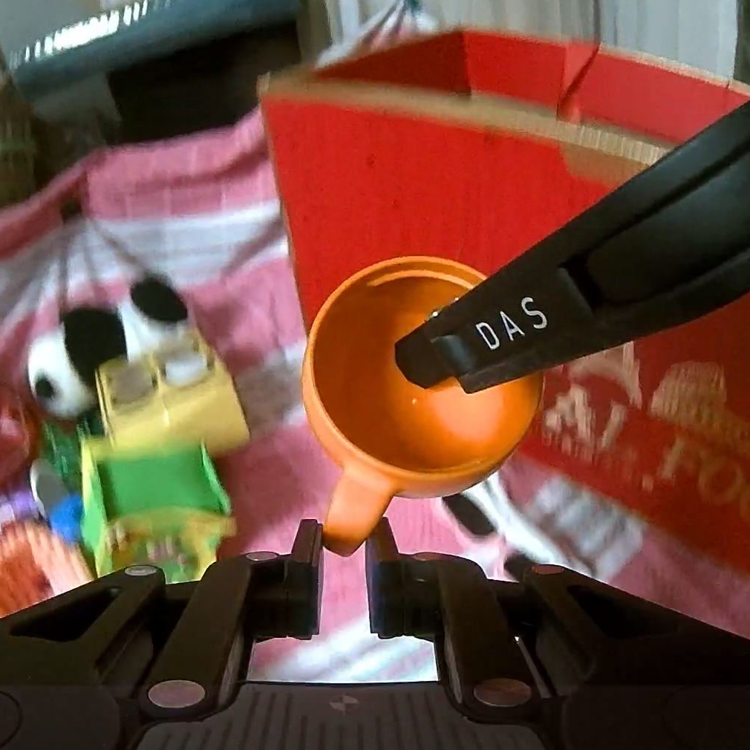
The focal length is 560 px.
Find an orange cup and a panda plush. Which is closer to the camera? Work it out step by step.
Orange cup: pixel (397, 436), depth ≈ 15.6 cm
Panda plush: pixel (87, 339), depth ≈ 45.6 cm
Depths: 15.6 < 45.6
Answer: orange cup
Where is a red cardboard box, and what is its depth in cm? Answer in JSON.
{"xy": [455, 145], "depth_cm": 26.8}
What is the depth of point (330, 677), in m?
0.316
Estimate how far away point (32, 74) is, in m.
0.538
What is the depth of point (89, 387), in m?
0.460
